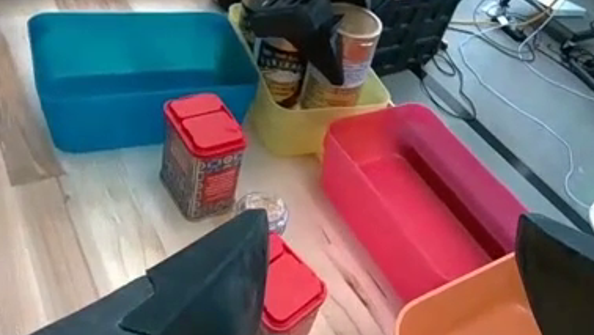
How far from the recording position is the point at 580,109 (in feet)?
8.268

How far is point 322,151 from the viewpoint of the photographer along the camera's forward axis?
0.512m

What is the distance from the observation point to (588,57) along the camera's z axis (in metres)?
2.882

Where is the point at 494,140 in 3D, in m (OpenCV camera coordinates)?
(0.858, -0.115, 2.148)

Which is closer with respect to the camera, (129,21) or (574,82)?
(129,21)

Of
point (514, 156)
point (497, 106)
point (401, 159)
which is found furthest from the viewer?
point (497, 106)

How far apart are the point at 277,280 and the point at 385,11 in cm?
186.7

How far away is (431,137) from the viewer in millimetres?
514

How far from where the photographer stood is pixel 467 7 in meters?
3.145

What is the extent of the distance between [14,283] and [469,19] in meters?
3.083

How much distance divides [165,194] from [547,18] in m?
3.238

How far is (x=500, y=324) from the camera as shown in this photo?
0.418 metres

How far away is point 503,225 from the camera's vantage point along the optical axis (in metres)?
0.462

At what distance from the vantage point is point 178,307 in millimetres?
67

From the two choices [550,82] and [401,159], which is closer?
[401,159]

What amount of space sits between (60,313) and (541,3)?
11.258 ft

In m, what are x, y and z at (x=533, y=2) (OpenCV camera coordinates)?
(1.531, -1.067, 3.131)

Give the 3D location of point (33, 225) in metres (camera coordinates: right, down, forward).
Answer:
(-0.193, 0.042, 0.401)

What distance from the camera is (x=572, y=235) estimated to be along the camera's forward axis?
3.44 inches

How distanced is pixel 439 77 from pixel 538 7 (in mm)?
1223

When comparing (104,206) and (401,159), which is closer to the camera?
(104,206)

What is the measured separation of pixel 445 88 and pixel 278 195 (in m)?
2.069

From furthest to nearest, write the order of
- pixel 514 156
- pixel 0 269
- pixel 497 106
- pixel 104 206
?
pixel 497 106, pixel 514 156, pixel 104 206, pixel 0 269
